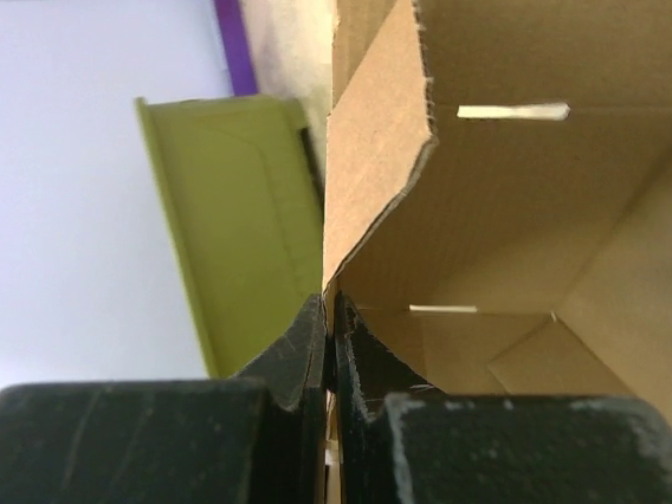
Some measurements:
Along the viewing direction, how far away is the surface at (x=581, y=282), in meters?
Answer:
0.201 meters from the camera.
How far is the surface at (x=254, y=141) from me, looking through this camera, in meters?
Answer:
It's 0.474 meters away.
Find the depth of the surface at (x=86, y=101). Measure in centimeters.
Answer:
About 66.3 centimeters from the camera.
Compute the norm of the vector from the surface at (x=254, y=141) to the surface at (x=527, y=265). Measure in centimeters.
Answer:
Around 34.1 centimeters.
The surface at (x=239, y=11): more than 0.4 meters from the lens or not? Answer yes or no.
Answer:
Yes.
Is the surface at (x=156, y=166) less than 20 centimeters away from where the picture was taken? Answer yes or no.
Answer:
No.
